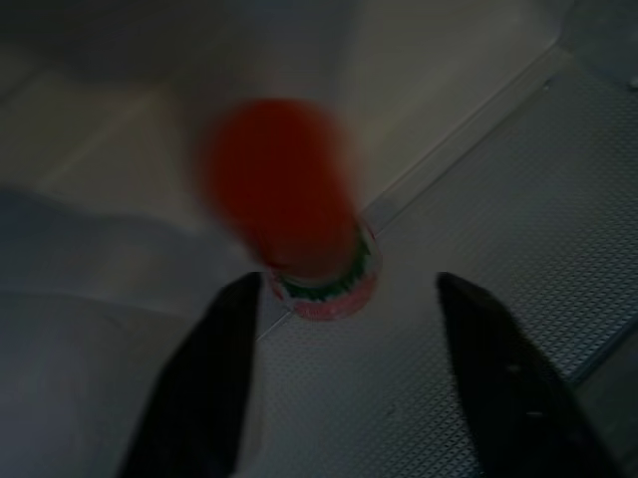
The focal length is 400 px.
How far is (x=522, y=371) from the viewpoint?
0.234ft

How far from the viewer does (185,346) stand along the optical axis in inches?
3.09

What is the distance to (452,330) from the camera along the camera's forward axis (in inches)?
3.71

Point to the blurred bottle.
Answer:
(298, 214)

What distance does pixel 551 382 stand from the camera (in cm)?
7.0

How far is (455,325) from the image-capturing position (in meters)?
0.09

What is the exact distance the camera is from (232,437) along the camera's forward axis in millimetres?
78
